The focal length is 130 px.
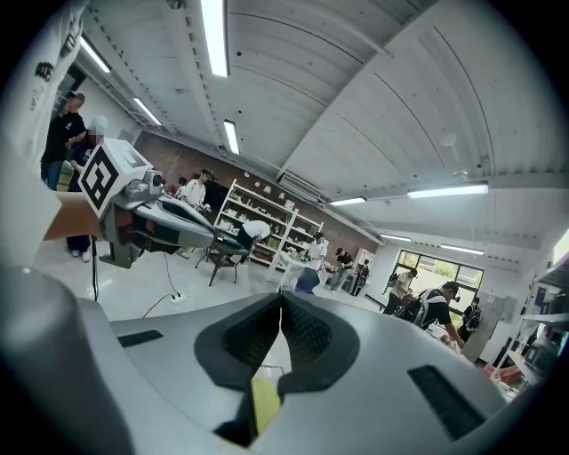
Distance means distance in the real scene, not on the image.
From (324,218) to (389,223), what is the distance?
7.009ft

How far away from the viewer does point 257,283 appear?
2.603m

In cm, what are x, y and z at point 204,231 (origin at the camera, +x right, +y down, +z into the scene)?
(-10.7, 1.0, 16.1)

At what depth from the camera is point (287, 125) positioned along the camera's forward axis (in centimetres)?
191.1

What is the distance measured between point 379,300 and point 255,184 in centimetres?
596.6

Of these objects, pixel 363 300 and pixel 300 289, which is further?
pixel 363 300

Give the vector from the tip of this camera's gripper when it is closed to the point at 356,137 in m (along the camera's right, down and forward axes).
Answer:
(1.000, -1.276, 1.463)

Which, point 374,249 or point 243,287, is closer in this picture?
point 243,287

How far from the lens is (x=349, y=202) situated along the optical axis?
291.0cm

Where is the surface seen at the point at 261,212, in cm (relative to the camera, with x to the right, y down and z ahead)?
(-64.7, -30.5, 362.3)

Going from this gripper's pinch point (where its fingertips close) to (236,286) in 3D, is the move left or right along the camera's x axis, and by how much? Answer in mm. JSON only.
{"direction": "left", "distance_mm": 857}

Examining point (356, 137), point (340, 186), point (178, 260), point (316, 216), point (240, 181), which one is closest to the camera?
point (356, 137)

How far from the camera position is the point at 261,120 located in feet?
6.437

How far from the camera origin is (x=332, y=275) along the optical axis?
4.230 meters

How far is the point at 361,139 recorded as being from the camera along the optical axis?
156.2 centimetres

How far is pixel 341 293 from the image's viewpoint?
13.182ft

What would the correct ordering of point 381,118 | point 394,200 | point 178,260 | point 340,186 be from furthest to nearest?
point 340,186 → point 394,200 → point 178,260 → point 381,118

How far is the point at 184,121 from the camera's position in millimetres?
2469

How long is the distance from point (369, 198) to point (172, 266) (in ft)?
12.986

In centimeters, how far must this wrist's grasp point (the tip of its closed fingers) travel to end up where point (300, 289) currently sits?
227.0

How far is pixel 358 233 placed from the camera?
16.137 feet

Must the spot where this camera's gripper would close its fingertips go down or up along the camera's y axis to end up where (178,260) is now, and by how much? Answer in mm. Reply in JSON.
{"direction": "down", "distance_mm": 595}

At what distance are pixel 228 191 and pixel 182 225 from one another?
3742 millimetres

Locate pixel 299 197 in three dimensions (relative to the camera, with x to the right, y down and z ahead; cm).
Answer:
(44.3, -85.3, 428.8)

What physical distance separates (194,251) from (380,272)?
6103 millimetres

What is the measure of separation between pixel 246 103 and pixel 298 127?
0.914 m

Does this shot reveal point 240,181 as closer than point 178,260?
No
